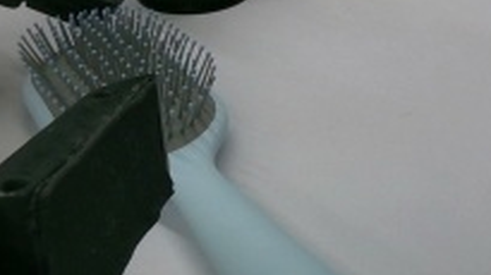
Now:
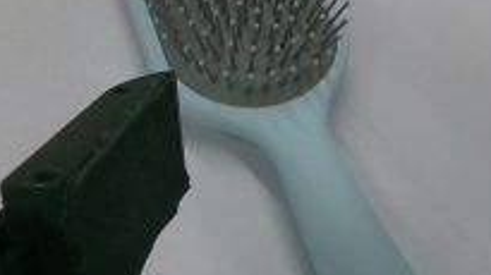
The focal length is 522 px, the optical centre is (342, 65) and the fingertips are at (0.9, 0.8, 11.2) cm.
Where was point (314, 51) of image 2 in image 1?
[195, 111]
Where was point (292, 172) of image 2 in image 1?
[198, 212]
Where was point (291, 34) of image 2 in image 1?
[172, 106]
